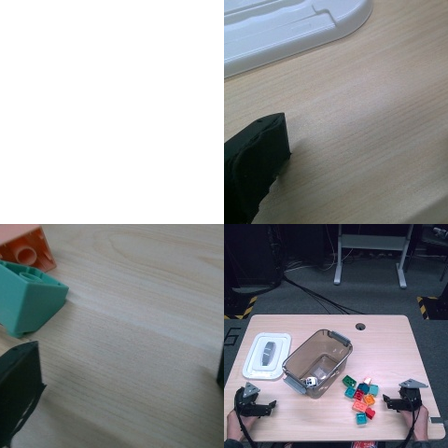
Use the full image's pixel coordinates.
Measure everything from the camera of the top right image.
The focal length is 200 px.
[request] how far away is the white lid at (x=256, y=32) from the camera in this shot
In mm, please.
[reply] The camera is 133 mm from the white lid at (x=256, y=32).
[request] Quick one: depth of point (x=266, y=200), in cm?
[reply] Point (x=266, y=200) sits about 9.6 cm away.
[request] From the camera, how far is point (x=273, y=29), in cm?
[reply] Depth: 13.2 cm.
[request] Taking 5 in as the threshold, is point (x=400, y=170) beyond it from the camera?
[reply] nope
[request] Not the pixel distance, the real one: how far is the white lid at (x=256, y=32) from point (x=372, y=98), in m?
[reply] Approximately 0.084 m.
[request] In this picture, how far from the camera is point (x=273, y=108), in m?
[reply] Looks like 0.117 m.
